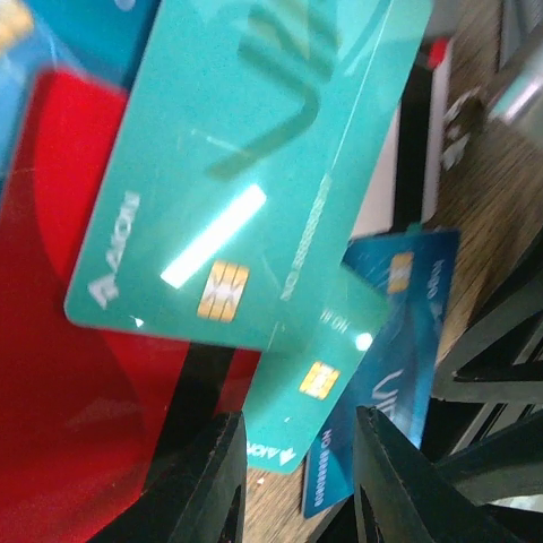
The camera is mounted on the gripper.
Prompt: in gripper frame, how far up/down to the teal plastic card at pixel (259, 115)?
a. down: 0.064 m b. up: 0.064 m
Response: b. up: 0.064 m

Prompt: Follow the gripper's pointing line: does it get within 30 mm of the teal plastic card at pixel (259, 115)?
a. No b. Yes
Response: a. No

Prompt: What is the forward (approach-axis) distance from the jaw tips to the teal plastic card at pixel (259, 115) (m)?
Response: 0.015 m

